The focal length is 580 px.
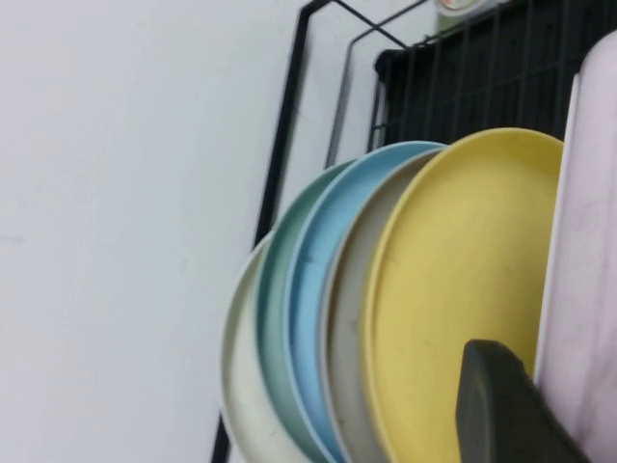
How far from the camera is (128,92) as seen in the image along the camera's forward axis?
40.2 centimetres

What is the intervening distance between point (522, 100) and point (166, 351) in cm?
29.6

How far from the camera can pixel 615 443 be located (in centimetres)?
9.3

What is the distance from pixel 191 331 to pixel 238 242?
7.6 cm

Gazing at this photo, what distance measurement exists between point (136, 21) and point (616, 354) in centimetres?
40.1

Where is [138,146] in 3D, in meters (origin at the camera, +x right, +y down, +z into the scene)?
(-0.115, -0.065, 0.403)

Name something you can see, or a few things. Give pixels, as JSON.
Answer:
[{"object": "pink plate", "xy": [581, 290]}, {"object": "yellow plate", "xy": [463, 280]}]

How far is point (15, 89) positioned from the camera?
0.360m

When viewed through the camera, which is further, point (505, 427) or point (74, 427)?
point (74, 427)

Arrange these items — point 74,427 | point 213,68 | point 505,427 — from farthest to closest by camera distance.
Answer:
1. point 213,68
2. point 74,427
3. point 505,427

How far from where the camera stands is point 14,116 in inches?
14.03

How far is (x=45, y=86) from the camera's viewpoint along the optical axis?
371 millimetres

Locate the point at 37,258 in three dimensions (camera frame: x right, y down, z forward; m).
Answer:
(-0.159, 0.011, 0.348)

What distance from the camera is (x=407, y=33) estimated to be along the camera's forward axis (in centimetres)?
56.1

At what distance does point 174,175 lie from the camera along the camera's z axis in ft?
1.363

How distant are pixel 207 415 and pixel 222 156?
0.615 ft

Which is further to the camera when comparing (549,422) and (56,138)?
(56,138)

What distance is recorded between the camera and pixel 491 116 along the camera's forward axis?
42.6 centimetres
